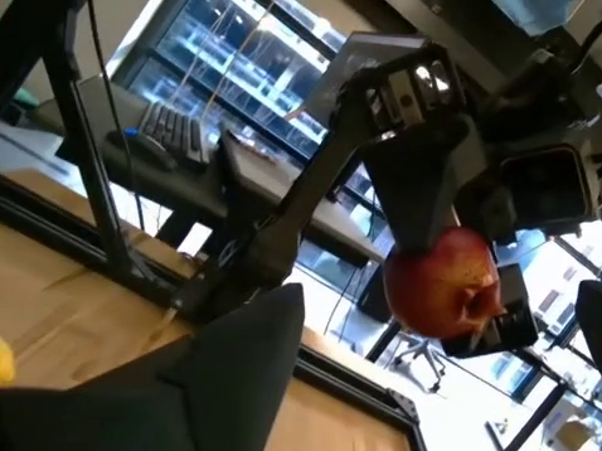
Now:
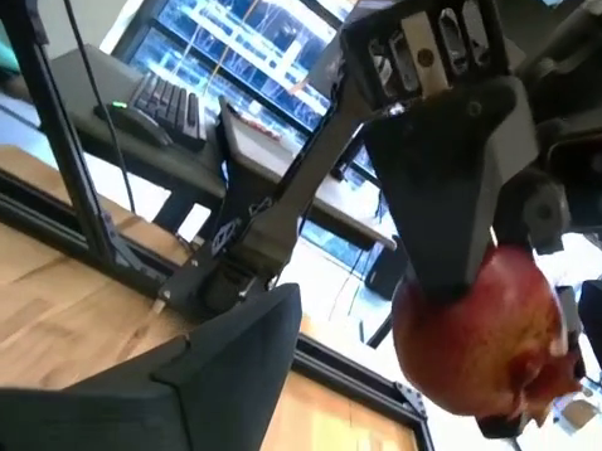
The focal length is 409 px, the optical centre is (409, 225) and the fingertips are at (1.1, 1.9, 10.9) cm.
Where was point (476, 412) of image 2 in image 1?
[437, 331]
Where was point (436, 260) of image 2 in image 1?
[409, 232]
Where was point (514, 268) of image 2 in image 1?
[461, 239]
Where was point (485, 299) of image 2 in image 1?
[441, 256]
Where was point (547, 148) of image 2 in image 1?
[498, 163]
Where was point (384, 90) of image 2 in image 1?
[377, 124]
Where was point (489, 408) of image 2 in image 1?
[445, 328]
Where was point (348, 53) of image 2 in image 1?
[348, 94]
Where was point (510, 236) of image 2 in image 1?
[467, 223]
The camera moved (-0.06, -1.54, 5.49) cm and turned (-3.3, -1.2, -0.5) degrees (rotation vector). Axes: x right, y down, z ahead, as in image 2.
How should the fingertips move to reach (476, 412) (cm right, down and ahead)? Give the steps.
Match in image 1: (437, 331)
Lens distortion: small
Without the rotation = (437, 331) rotated by (3.3, 1.2, 0.5) degrees = (444, 307)
Shift in y = 307 − 412 = -105 px
Pixels from centre = 307 − 225 = 82 px
Depth = (focal length × move down − pixels from centre × move ahead) ÷ shift = (409 × (-1.54) − 82 × 5.49) ÷ (-105) = (-629.86 − 450.18) ÷ (-105) = -1080.04 ÷ (-105) = 10.3 cm
Right of the camera = (x − centre x) × depth ÷ focal length = (476 − 409) × 10.3 ÷ 409 = 1.7 cm
Down from the camera = (y − centre y) × depth ÷ focal length = (412 − 225) × 10.3 ÷ 409 = 4.7 cm
Offset = (right, down, depth) − fingertips = (1.7, 4.7, 10.3) − (1.1, 1.9, 10.9) = (0.6, 2.8, -0.6) cm
Between the fingers? no
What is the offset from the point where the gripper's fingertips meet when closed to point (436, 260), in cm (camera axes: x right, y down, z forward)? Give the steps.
Match in image 1: (409, 232)
Lens distortion: small
Without the rotation = (409, 232) rotated by (3.3, 1.2, 0.5) degrees = (418, 208)
Shift in y = 208 − 260 = -52 px
Pixels from centre = 208 − 225 = -17 px
Depth = (focal length × move down − pixels from centre × move ahead) ÷ shift = (409 × (-1.54) − (-17) × 5.49) ÷ (-52) = (-629.86 − (-93.33)) ÷ (-52) = -536.53 ÷ (-52) = 10.3 cm
Right of the camera = (x − centre x) × depth ÷ focal length = (436 − 409) × 10.3 ÷ 409 = 0.7 cm
Down from the camera = (y − centre y) × depth ÷ focal length = (260 − 225) × 10.3 ÷ 409 = 0.9 cm
Offset = (right, down, depth) − fingertips = (0.7, 0.9, 10.3) − (1.1, 1.9, 10.9) = (-0.4, -1.0, -0.6) cm
Between the fingers? maybe
